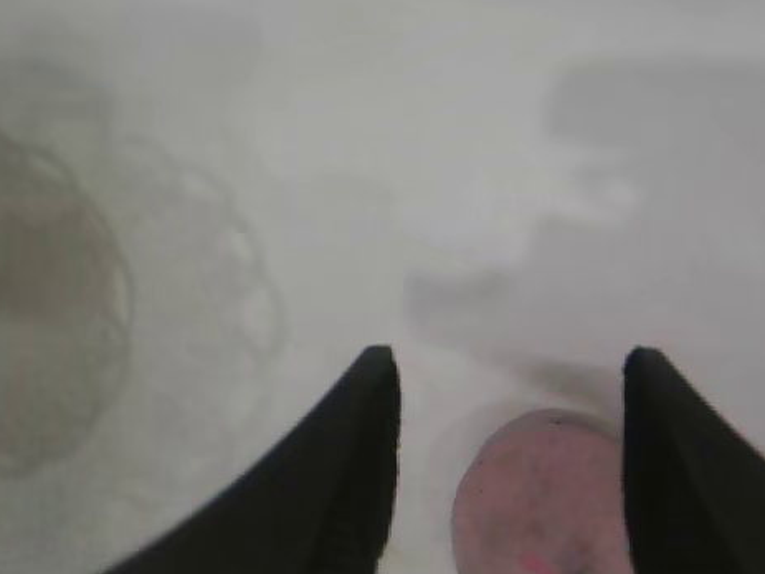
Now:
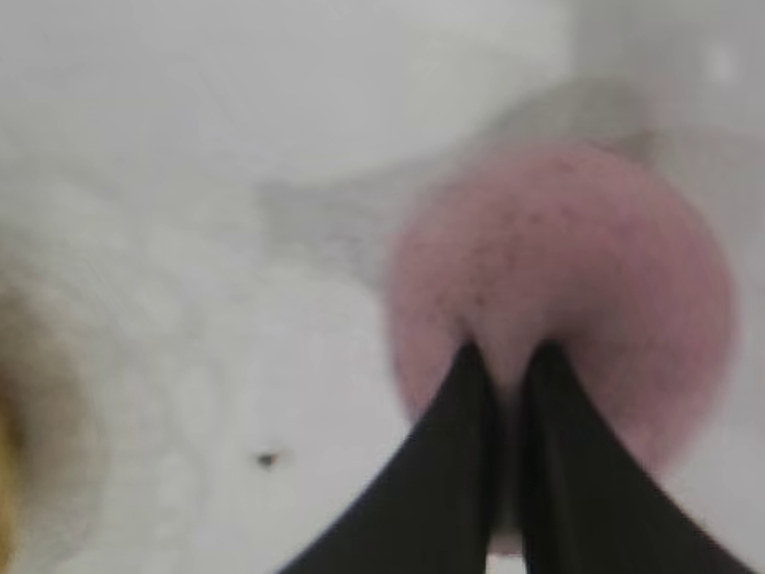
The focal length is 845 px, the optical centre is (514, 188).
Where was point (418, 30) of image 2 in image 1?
[409, 367]
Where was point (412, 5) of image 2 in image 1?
[404, 354]
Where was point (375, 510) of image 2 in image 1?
on the gripper
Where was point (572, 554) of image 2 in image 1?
on the gripper
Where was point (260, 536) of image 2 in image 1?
out of view
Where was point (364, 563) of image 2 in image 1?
on the gripper
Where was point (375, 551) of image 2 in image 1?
on the gripper
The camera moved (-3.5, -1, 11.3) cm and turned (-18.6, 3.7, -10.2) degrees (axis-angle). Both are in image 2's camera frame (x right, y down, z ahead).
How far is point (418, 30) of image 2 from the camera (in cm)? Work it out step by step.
In image 1: (409, 367)
Lens distortion: small
With the camera's turn undone = (409, 367) rotated by (18.6, -3.7, 10.2) degrees = (349, 65)
Parallax in x = 349 − 418 = -69 px
Pixels from centre = 349 − 514 = -165 px
Depth = (focal length × move right − pixels from centre × move ahead) ÷ parallax = (845 × (-3.5) − (-165) × 11.3) ÷ (-69) = (-2957.5 − (-1864.5)) ÷ (-69) = -1093 ÷ (-69) = 15.8 cm
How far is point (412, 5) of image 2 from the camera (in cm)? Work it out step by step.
In image 1: (404, 354)
Lens distortion: small
With the camera's turn undone = (404, 354) rotated by (18.6, -3.7, 10.2) degrees = (345, 51)
Parallax in x = 345 − 412 = -67 px
Pixels from centre = 345 − 514 = -169 px
Depth = (focal length × move right − pixels from centre × move ahead) ÷ parallax = (845 × (-3.5) − (-169) × 11.3) ÷ (-67) = (-2957.5 − (-1909.7)) ÷ (-67) = -1047.8 ÷ (-67) = 15.6 cm
